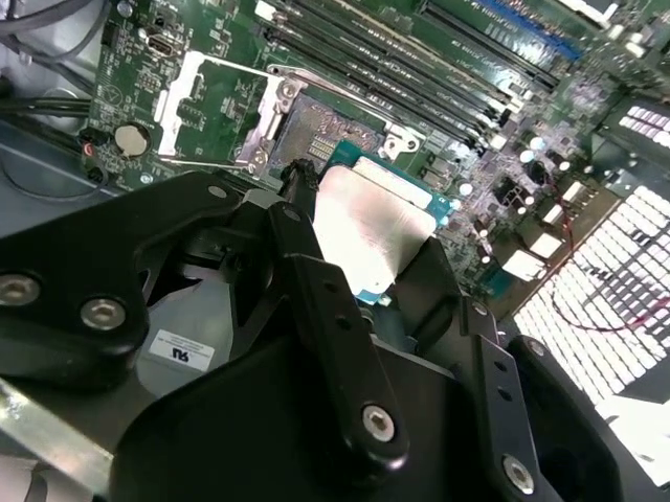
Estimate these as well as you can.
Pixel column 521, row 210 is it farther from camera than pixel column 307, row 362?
Yes
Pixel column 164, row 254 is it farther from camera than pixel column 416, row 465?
Yes
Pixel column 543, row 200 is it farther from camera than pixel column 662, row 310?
Yes
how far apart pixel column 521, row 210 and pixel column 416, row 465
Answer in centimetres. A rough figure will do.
Around 24 centimetres
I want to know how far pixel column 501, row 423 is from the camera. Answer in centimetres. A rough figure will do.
Around 7 centimetres
